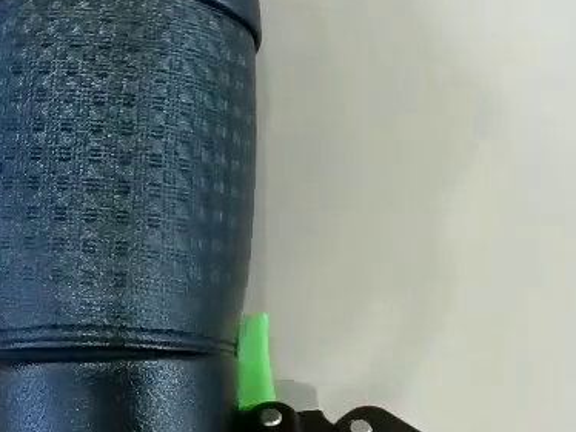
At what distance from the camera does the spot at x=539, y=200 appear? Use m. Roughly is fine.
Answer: About 0.19 meters from the camera.
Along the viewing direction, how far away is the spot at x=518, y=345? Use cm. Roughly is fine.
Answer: Its depth is about 22 centimeters.
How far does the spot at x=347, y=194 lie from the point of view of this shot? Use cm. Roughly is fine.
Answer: 18 centimeters from the camera.
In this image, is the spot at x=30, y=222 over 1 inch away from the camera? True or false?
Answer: true
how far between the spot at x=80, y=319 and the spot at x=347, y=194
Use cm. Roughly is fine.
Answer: About 11 centimeters apart.
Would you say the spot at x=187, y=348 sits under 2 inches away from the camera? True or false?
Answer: false
